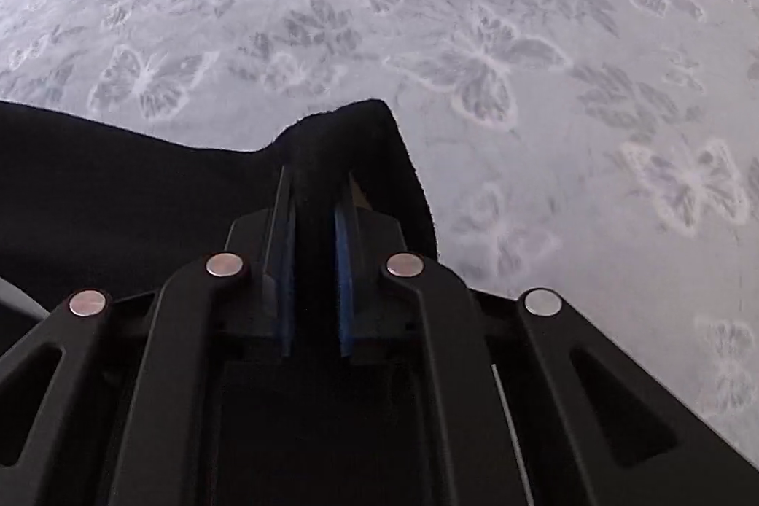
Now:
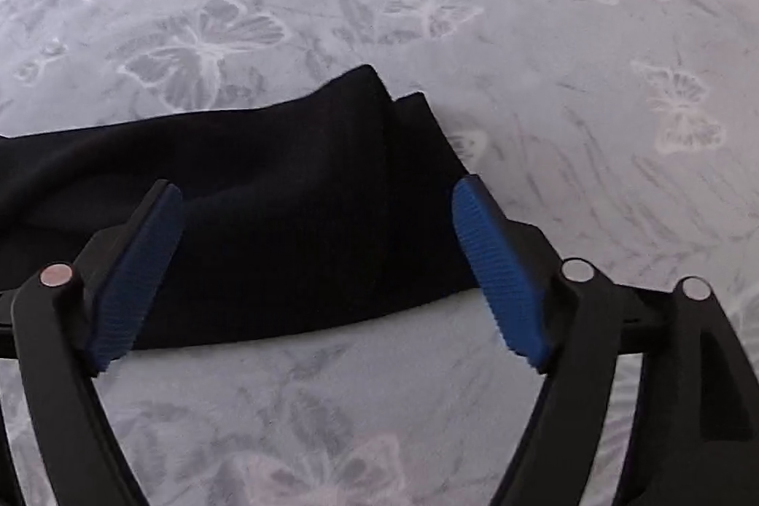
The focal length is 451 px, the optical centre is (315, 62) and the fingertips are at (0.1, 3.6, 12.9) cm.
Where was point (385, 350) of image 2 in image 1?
out of view
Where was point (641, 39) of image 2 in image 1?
[711, 283]
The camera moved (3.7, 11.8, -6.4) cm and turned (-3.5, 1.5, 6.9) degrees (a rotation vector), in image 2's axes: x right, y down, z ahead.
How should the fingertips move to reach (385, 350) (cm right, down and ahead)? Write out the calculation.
In image 1: out of view, so can't triangulate
Depth ~ 16.7 cm
Right of the camera ~ 3.1 cm
Down from the camera ~ 12.7 cm
From the fingertips = (right, down, depth) - fingertips = (3.1, 12.7, 16.7) - (0.1, 3.6, 12.9) = (3.0, 9.1, 3.8) cm
Would closing now pinch that exact spot? no
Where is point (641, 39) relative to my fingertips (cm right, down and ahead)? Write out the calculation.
In image 1: (711, 283)
Lens distortion: too large to triangulate
Depth ~ 25.8 cm
Right of the camera ~ 23.1 cm
Down from the camera ~ -1.6 cm
From the fingertips = (right, down, depth) - fingertips = (23.1, -1.6, 25.8) - (0.1, 3.6, 12.9) = (23.0, -5.2, 12.9) cm
Would closing now pinch that exact spot? no
